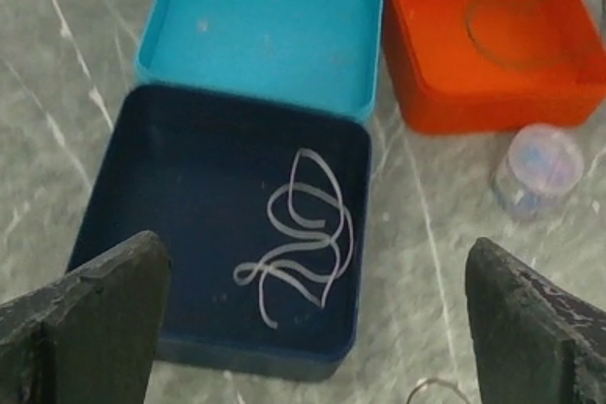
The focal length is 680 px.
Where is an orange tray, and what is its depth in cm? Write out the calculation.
Position in the image: (497, 58)
Endpoints: (383, 36), (597, 33)
Size in the image = √((597 − 383)² + (36 − 33)²) = 214 px
Real size ≈ 19.9 cm
Depth = focal length × real size ÷ size in the image = 680 × 19.9 ÷ 214 = 63.2 cm
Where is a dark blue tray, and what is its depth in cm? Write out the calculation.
Position in the image: (203, 147)
Endpoints: (201, 366), (245, 98)
Size in the image = √((245 − 201)² + (366 − 98)²) = 272 px
Real size ≈ 19.5 cm
Depth = focal length × real size ÷ size in the image = 680 × 19.5 ÷ 272 = 48.8 cm
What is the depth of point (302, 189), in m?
0.53
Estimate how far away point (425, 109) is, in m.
0.56
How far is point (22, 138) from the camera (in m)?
0.51
